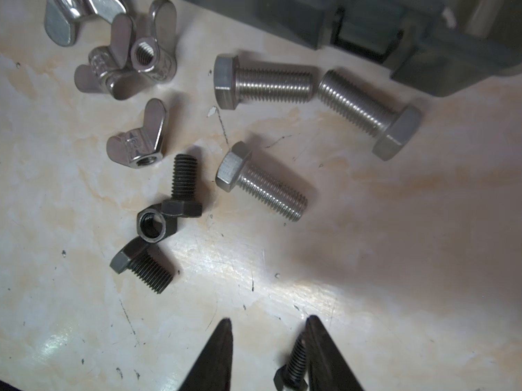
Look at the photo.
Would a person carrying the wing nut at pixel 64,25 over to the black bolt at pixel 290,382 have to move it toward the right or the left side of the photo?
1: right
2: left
1
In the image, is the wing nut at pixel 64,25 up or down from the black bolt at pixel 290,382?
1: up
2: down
1
